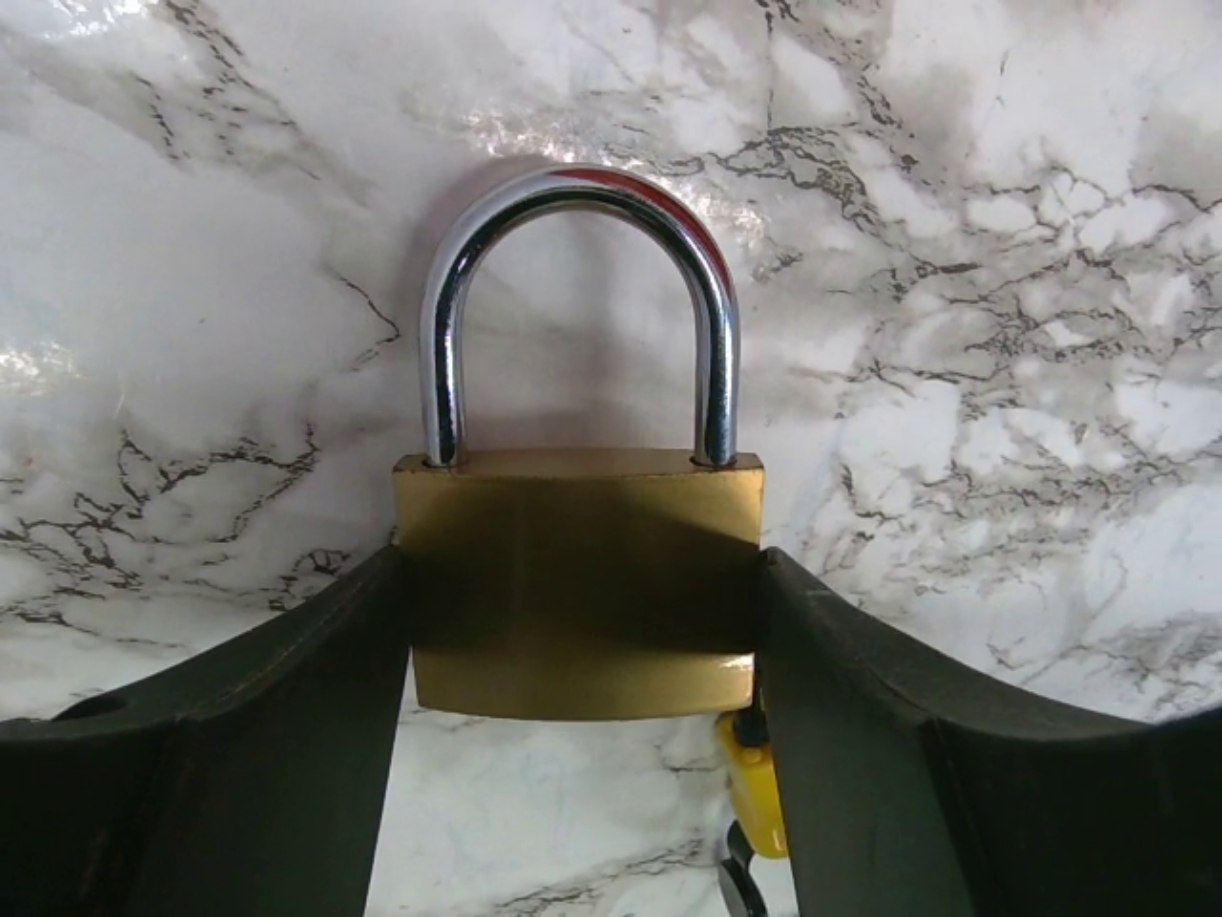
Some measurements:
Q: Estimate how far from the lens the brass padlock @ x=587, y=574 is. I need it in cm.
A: Approximately 13.4 cm.
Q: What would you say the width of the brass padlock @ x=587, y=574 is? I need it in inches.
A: Approximately 2.1 in.
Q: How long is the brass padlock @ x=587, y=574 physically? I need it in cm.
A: Approximately 9.9 cm.
